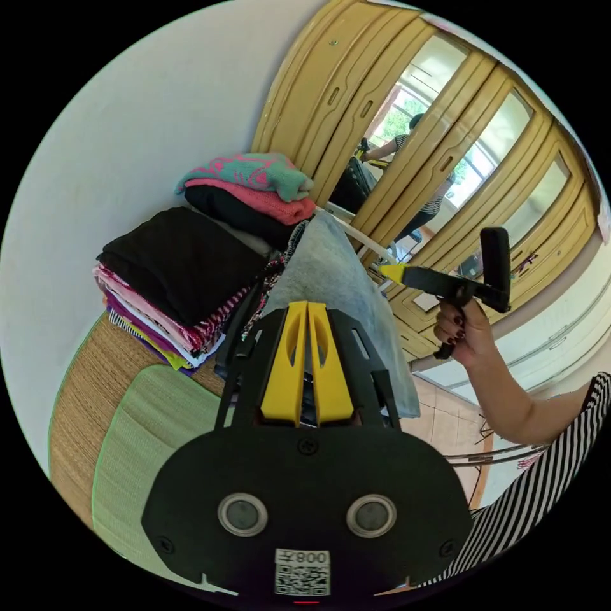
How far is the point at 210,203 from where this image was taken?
483 mm

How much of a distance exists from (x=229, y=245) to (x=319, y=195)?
1.821ft

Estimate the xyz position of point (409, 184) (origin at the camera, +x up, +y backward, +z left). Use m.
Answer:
(0.571, -0.608, -0.450)

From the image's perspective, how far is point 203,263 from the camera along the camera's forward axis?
35.7cm

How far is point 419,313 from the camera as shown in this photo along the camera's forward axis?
110.2 centimetres

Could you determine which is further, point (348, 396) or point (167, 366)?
point (167, 366)

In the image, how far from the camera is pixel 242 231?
21.64 inches

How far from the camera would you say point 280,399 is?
0.221ft

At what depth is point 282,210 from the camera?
50.9cm

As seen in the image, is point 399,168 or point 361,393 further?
point 399,168

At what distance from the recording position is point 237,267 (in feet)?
1.353

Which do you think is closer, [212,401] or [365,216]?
[212,401]

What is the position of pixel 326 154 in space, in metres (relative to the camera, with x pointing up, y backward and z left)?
(0.671, -0.593, -0.075)

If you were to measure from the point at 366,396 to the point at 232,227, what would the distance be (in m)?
0.638

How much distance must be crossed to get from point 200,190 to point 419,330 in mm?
1515

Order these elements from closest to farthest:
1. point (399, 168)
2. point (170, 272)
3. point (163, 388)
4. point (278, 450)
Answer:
point (278, 450) → point (170, 272) → point (163, 388) → point (399, 168)

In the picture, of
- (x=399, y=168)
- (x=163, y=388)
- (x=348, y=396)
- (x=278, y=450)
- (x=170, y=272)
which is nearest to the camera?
(x=278, y=450)

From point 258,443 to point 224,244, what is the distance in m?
0.483

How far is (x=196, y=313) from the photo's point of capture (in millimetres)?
290

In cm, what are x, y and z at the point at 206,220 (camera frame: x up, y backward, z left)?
(26.8, -43.7, 30.2)

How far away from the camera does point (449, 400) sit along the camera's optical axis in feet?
4.956

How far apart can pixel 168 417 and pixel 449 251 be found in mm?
1315

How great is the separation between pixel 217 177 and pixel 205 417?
0.730 metres
